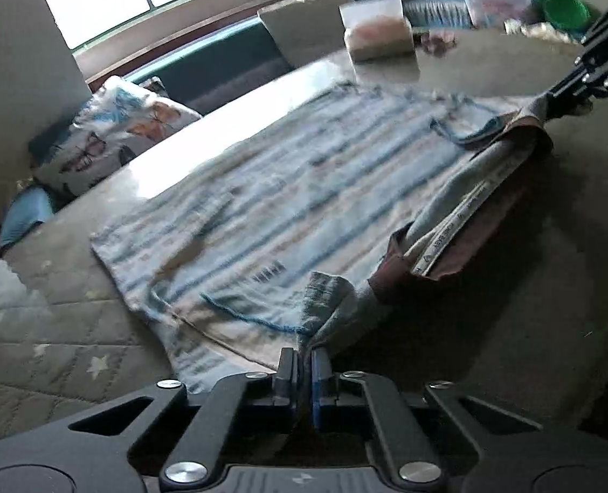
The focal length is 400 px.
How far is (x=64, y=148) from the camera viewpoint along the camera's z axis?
1.449 m

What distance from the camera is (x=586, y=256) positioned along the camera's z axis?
213 millimetres

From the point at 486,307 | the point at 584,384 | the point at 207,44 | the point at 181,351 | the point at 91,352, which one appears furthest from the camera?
the point at 207,44

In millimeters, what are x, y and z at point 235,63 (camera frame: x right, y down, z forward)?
(-364, -978, 1965)

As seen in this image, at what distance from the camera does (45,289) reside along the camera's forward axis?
0.408 m

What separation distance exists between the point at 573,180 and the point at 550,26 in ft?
5.885

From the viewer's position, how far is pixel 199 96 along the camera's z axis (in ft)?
6.308

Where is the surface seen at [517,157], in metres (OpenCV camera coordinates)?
(0.139, -0.059, 0.232)

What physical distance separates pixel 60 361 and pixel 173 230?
175 mm

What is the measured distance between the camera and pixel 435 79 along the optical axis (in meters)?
0.518

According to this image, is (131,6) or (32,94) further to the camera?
(131,6)

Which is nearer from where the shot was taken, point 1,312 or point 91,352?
point 91,352

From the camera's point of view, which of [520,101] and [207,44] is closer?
[520,101]

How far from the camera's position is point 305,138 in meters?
0.476

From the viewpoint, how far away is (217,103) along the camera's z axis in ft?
6.487

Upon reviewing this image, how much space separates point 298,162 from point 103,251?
240mm

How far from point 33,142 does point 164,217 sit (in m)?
1.779

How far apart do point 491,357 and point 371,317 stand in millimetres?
72

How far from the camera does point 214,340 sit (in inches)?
10.05

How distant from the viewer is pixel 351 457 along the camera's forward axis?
0.167 m

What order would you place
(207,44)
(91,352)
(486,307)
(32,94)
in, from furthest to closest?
(207,44)
(32,94)
(91,352)
(486,307)

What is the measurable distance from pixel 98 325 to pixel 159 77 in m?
1.826

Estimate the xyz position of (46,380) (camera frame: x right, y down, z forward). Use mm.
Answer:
(-224, 115, 284)
